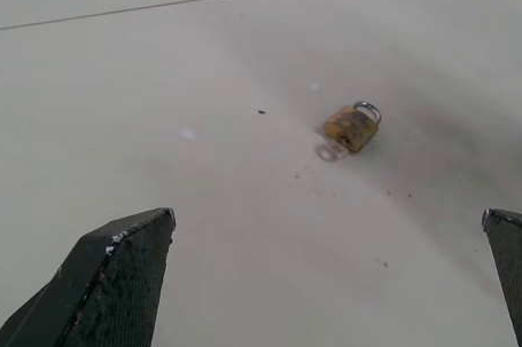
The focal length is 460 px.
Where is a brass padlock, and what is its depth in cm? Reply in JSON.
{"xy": [352, 127], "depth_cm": 23.8}
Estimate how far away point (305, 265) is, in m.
0.185
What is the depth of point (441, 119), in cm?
28.8
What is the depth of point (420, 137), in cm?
26.8
